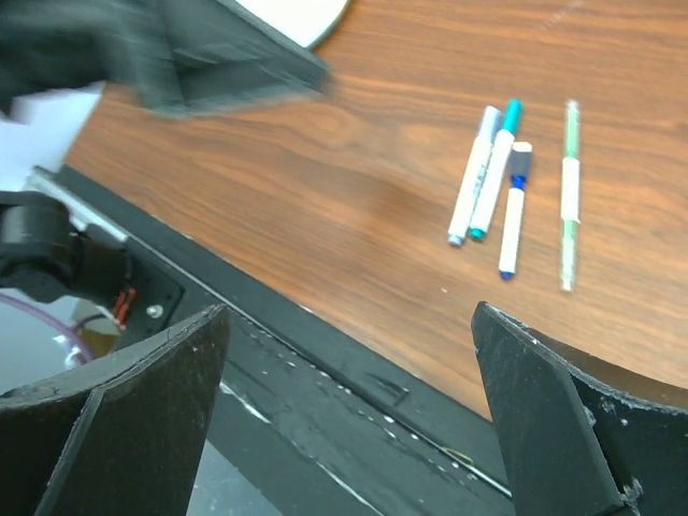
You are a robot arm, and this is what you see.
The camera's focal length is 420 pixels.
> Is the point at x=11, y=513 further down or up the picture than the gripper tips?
down
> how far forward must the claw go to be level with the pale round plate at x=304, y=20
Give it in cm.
43.9
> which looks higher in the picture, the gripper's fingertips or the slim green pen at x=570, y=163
the slim green pen at x=570, y=163
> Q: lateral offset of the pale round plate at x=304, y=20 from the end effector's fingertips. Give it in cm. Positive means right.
-5.4
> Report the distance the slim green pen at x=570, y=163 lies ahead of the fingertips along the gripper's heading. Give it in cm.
18.1
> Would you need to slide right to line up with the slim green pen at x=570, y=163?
yes
